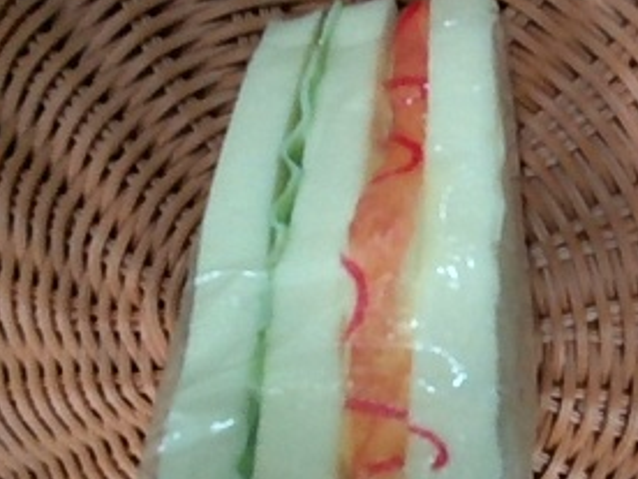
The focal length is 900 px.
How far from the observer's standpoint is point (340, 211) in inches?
5.78

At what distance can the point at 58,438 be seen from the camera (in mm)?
238

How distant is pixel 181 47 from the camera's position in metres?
0.213

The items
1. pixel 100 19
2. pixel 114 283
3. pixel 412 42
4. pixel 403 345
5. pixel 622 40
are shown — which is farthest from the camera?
pixel 114 283

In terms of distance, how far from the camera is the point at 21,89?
21.6 centimetres

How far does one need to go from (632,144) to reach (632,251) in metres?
0.025

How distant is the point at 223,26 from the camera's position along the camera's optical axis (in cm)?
20.9

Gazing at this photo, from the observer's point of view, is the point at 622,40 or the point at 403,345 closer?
the point at 403,345

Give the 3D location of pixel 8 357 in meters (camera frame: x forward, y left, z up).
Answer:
(0.233, 0.075, -0.029)

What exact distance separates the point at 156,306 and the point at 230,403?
0.093 m

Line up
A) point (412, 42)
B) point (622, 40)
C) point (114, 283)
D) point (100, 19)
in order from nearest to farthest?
point (412, 42) < point (622, 40) < point (100, 19) < point (114, 283)

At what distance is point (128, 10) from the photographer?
209 mm

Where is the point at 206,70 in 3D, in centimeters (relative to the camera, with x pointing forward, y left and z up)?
(21.4, 2.6, 4.0)

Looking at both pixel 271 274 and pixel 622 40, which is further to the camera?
pixel 622 40

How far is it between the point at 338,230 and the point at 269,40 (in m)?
0.049

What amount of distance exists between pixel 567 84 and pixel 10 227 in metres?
0.136

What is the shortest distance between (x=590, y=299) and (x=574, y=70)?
2.12 inches

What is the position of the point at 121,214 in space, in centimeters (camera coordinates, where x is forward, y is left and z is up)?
(22.6, 4.7, 0.6)

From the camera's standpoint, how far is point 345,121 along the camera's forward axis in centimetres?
15.5

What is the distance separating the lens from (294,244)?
14.7 centimetres

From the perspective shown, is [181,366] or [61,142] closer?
[181,366]

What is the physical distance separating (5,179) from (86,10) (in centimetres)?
4.5

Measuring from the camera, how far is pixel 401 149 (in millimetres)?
149
